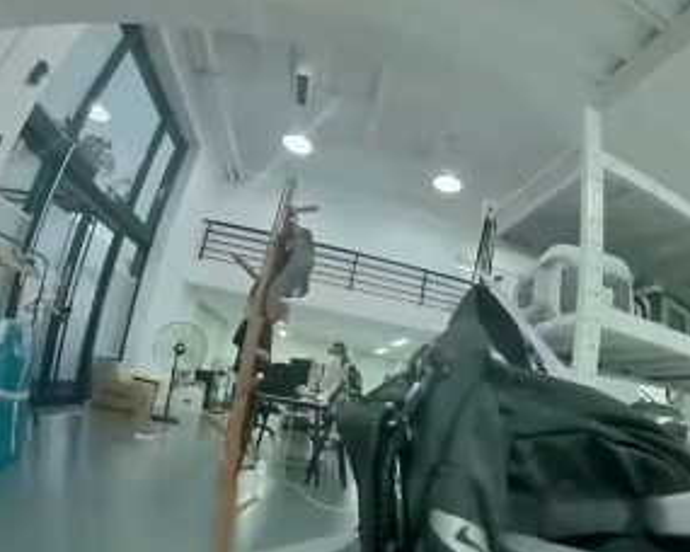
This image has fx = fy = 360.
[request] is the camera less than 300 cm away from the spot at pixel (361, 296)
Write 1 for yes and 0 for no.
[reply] 0
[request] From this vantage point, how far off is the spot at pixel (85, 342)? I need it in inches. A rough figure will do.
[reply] 174 in
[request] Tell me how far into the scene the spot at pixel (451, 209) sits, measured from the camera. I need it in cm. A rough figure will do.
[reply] 716 cm
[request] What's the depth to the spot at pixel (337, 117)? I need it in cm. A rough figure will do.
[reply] 587 cm
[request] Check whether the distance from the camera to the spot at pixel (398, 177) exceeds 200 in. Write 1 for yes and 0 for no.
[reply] 1
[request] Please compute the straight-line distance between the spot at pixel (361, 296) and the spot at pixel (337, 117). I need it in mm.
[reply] 3042 mm
